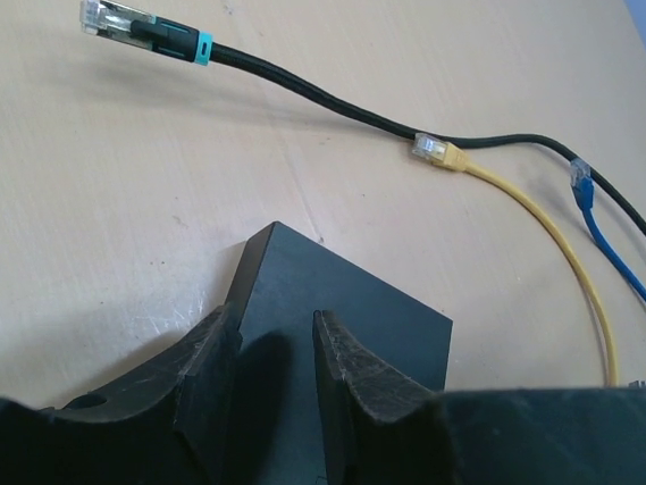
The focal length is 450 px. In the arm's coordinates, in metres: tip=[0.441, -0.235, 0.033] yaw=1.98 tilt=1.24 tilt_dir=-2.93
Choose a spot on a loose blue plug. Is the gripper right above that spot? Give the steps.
Loose blue plug: at (582, 178)
Where the gripper would land: (271, 319)
Error right in the image ≈ 0.243 m
Error up in the image ≈ 0.121 m
Image right, in the arm's axes = (cos(yaw), sin(yaw)) = (cos(1.98), sin(1.98)) = (-0.398, 0.917)
Image up, in the arm's axes = (-sin(yaw), cos(yaw)) = (-0.917, -0.398)
Move = error right * image right + error up * image up = 0.243 * (-0.398, 0.917) + 0.121 * (-0.917, -0.398) = (-0.208, 0.175) m
Goal = tip + move = (0.441, -0.235) + (-0.208, 0.175) = (0.233, -0.060) m
Distance to move = sqrt((-0.208)^2 + 0.175^2) = 0.272 m
Lined up (within 0.02 m)? 0.272 >= 0.02, so no
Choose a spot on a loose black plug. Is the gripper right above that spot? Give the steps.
Loose black plug: at (120, 22)
Where the gripper would land: (271, 319)
Error right in the image ≈ -0.060 m
Error up in the image ≈ 0.093 m
Image right, in the arm's axes = (cos(yaw), sin(yaw)) = (cos(1.98), sin(1.98)) = (-0.398, 0.917)
Image up, in the arm's axes = (-sin(yaw), cos(yaw)) = (-0.917, -0.398)
Move = error right * image right + error up * image up = -0.060 * (-0.398, 0.917) + 0.093 * (-0.917, -0.398) = (-0.061, -0.092) m
Goal = tip + move = (0.441, -0.235) + (-0.061, -0.092) = (0.380, -0.327) m
Distance to move = sqrt((-0.061)^2 + (-0.092)^2) = 0.110 m
Lined up (within 0.02 m)? 0.110 >= 0.02, so no
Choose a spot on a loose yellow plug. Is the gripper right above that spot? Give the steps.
Loose yellow plug: at (435, 153)
Where the gripper would land: (271, 319)
Error right in the image ≈ 0.111 m
Error up in the image ≈ 0.107 m
Image right, in the arm's axes = (cos(yaw), sin(yaw)) = (cos(1.98), sin(1.98)) = (-0.398, 0.917)
Image up, in the arm's axes = (-sin(yaw), cos(yaw)) = (-0.917, -0.398)
Move = error right * image right + error up * image up = 0.111 * (-0.398, 0.917) + 0.107 * (-0.917, -0.398) = (-0.142, 0.059) m
Goal = tip + move = (0.441, -0.235) + (-0.142, 0.059) = (0.299, -0.176) m
Distance to move = sqrt((-0.142)^2 + 0.059^2) = 0.154 m
Lined up (within 0.02 m)? 0.154 >= 0.02, so no
